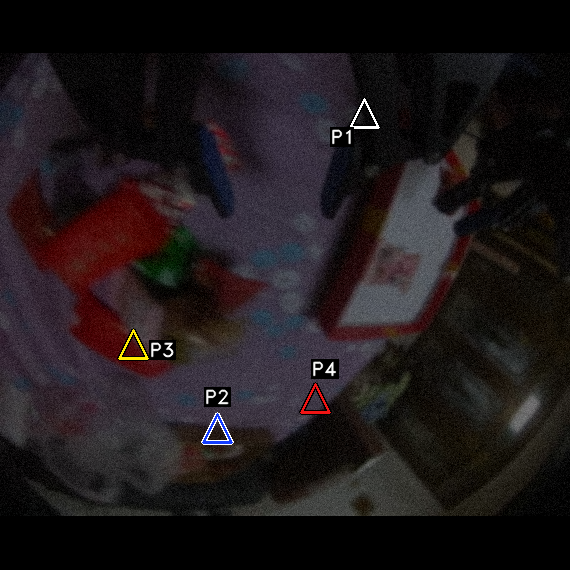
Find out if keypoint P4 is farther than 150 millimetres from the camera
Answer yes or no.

Yes.

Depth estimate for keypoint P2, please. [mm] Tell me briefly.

Roughly 286 millimetres.

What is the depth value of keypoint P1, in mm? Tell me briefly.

Close to 51 millimetres.

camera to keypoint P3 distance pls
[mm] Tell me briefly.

Somewhere near 159 millimetres.

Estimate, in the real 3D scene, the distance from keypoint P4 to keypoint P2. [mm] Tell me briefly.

Roughly 180 millimetres in a straight line.

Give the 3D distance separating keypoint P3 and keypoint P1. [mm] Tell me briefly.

Looks like 225 millimetres.

